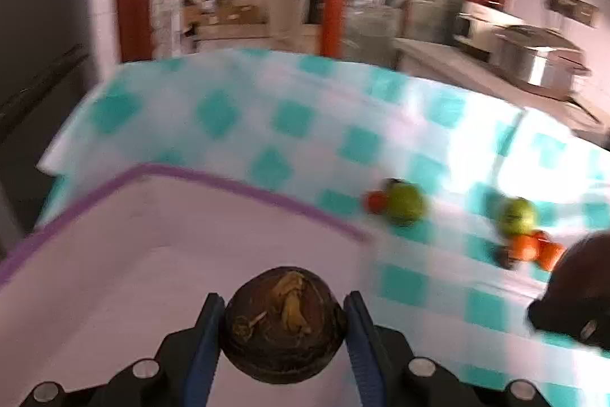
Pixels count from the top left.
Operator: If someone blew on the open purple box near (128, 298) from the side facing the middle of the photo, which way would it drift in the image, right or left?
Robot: left
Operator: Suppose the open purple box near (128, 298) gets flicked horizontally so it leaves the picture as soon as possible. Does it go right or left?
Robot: left
